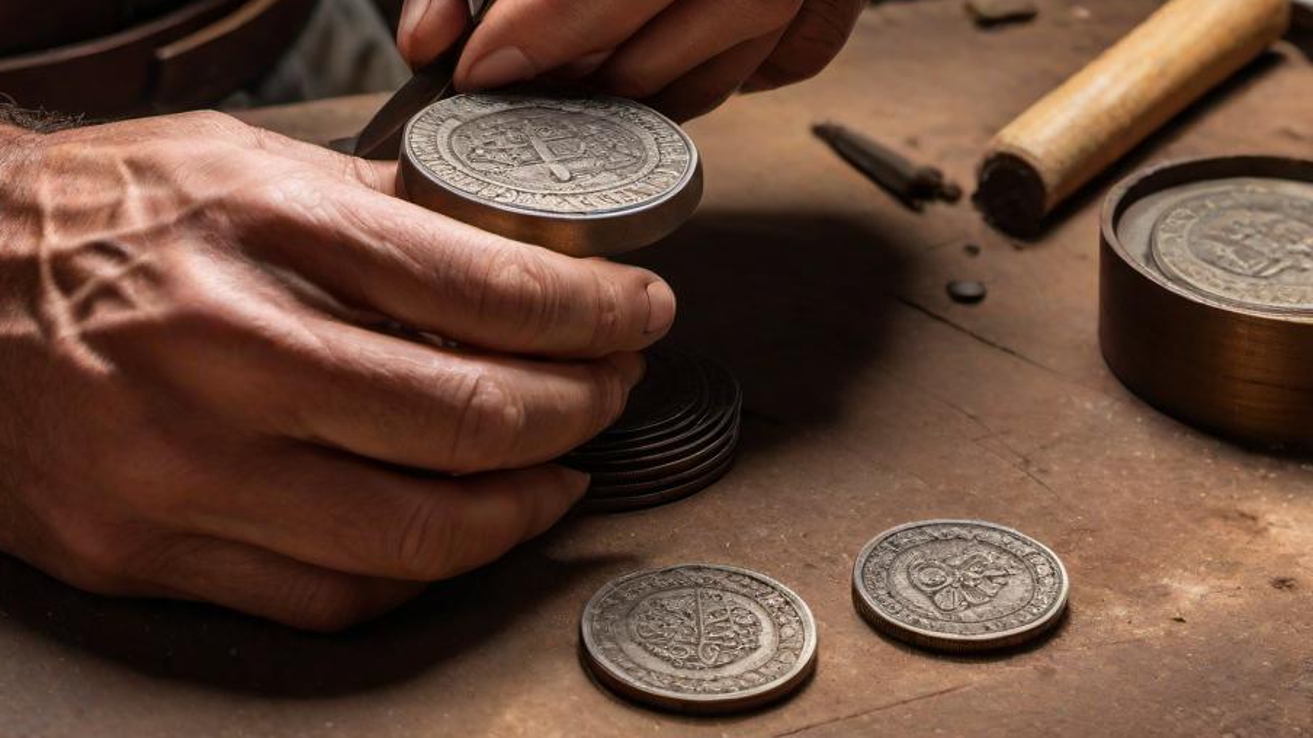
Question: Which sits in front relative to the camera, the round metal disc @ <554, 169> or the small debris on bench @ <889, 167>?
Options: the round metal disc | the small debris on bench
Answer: the round metal disc

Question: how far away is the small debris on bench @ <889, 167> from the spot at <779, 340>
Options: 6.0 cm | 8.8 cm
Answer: 8.8 cm

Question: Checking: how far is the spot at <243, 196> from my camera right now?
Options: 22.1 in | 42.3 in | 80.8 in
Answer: 22.1 in

